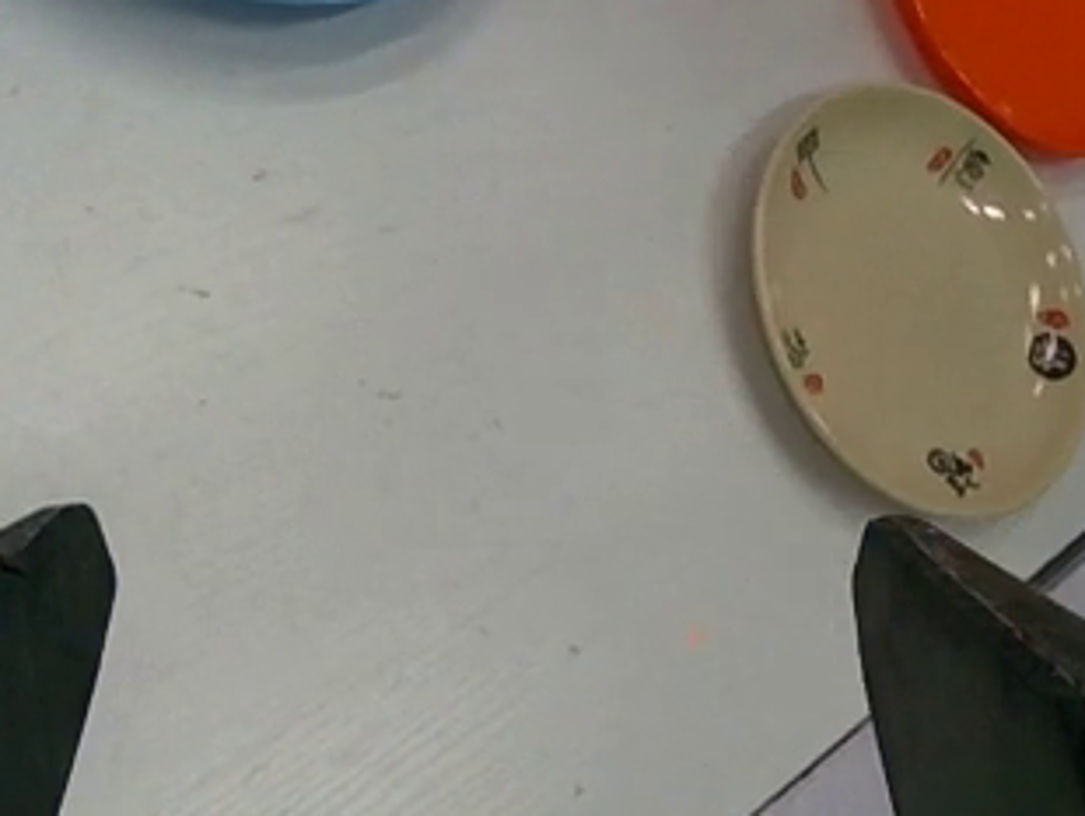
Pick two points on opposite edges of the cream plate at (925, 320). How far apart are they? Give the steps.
Physical size ≈ 15.1 cm
Opposite edges: (829, 100), (1017, 507)
Size in pixels = √((1017 - 829)² + (507 - 100)²) = 448 px
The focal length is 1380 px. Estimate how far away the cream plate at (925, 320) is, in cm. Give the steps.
Depth = focal length × physical size / size in pixels = 1380 × 15.1 / 448 = 46.5 cm
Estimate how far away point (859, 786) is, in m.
0.42
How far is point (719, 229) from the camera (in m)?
0.44
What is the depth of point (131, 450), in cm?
33.7
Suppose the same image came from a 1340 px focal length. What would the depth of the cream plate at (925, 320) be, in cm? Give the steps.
Depth = focal length × physical size / size in pixels = 1340 × 15.1 / 448 = 45.2 cm
